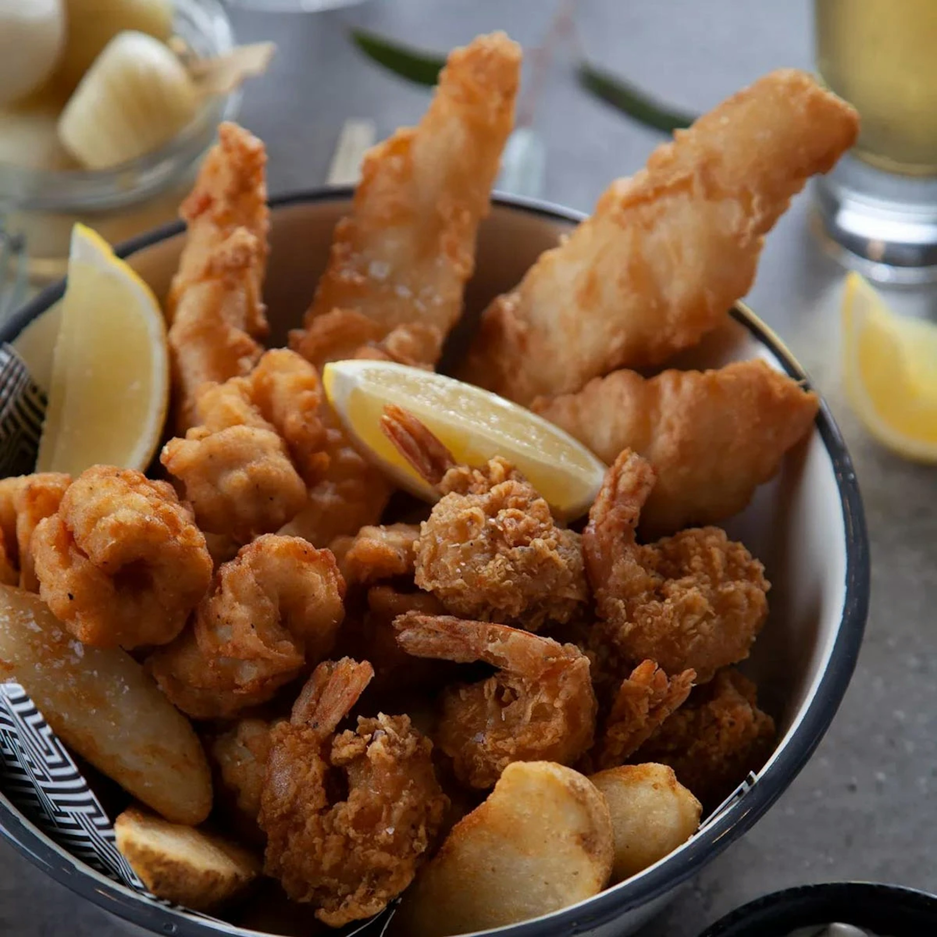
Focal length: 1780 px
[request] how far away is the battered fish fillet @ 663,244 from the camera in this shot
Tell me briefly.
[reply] Roughly 45.3 cm from the viewpoint.
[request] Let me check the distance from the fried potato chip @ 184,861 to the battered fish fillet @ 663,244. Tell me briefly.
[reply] My estimate is 19.7 cm.
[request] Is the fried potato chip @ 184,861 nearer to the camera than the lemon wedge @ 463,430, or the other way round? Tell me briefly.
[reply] Closer: the fried potato chip
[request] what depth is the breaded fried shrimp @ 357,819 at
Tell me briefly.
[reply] I'd estimate 37.7 cm.
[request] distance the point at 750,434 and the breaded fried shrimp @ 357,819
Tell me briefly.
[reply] Roughly 13.7 cm.
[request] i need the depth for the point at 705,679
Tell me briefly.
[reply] The point at 705,679 sits about 41.5 cm away.
